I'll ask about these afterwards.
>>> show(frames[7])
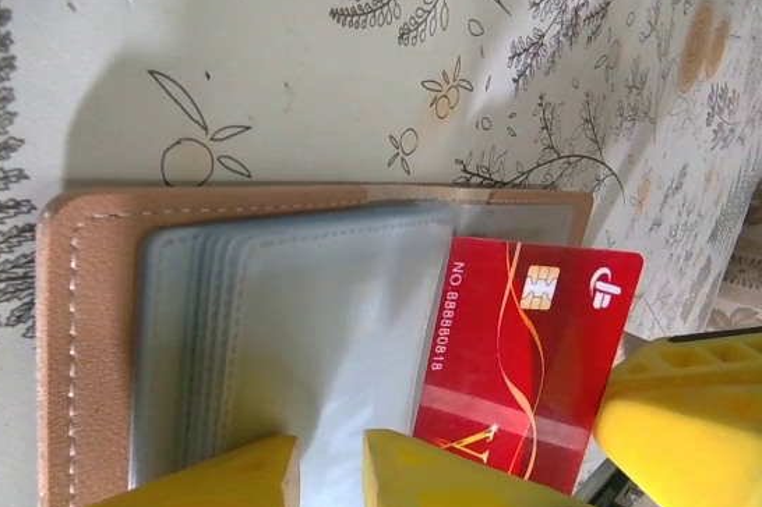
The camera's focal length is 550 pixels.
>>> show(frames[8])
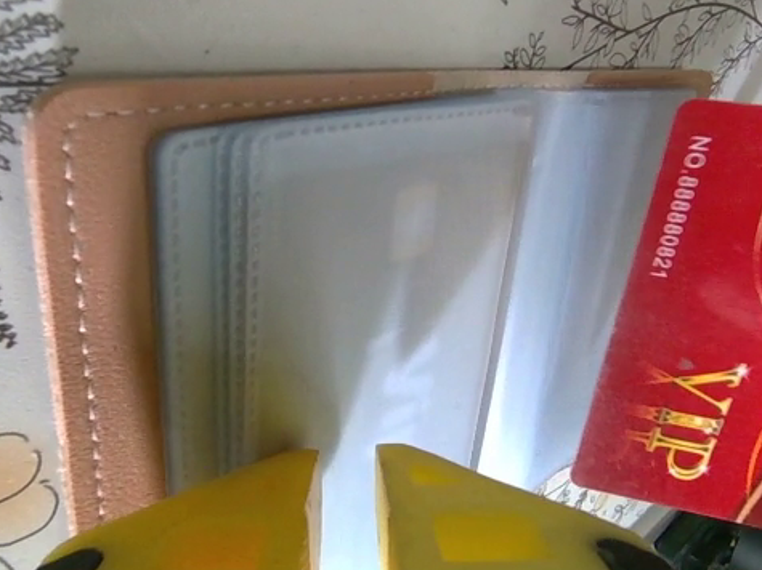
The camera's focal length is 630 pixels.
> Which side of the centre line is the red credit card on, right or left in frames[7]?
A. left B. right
B. right
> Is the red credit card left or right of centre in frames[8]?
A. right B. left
A. right
